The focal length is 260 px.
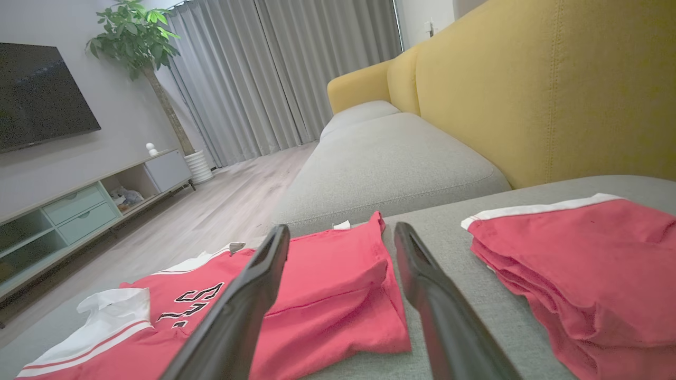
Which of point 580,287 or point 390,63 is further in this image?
point 390,63

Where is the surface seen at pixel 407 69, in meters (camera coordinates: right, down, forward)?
(0.400, -0.814, 1.481)

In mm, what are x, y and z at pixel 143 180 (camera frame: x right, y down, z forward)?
(-1829, -284, 2404)

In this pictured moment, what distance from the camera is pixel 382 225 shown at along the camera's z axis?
0.357 m

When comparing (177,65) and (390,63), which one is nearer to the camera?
(390,63)

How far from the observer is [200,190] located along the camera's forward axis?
2.842m

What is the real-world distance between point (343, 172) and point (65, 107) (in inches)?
105.81

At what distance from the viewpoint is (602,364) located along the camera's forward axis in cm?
13.6

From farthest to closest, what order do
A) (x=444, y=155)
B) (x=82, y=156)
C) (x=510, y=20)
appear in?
(x=82, y=156)
(x=444, y=155)
(x=510, y=20)

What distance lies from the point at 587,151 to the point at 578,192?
16.0 centimetres

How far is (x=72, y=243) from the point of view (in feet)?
5.476

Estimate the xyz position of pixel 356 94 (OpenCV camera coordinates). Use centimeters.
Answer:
(18.1, -117.4, 261.5)

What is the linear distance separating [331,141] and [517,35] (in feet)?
2.715

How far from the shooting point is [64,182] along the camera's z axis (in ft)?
6.449

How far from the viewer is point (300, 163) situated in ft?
8.730

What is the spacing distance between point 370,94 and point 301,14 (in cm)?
148.9

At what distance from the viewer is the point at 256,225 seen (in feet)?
5.003

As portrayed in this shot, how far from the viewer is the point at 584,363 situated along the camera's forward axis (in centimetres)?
14.6

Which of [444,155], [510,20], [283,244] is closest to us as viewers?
[283,244]

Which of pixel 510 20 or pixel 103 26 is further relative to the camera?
pixel 103 26

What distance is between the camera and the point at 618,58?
1.196 ft

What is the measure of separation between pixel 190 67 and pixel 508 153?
405.5 centimetres

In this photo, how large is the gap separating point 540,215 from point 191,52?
4.228 metres
